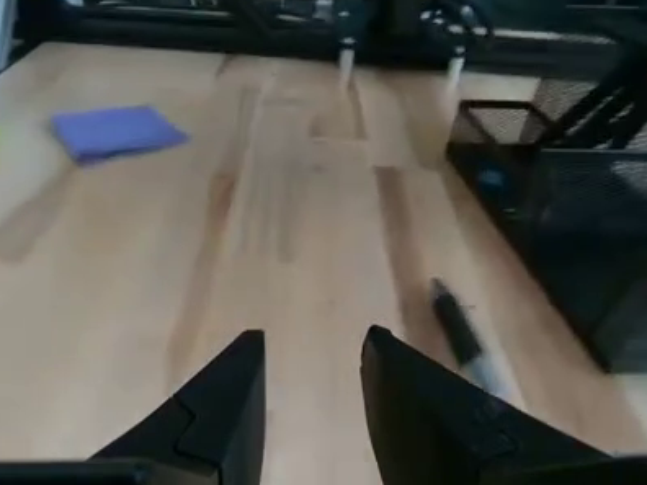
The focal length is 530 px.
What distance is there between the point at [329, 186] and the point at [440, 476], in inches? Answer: 10.7 in
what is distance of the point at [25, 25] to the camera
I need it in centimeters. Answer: 49.6 cm
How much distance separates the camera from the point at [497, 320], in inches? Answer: 9.8 in
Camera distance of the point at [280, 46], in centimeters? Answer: 52.6 cm
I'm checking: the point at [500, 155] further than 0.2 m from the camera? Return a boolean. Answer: true
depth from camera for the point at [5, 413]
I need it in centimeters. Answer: 17.6 cm
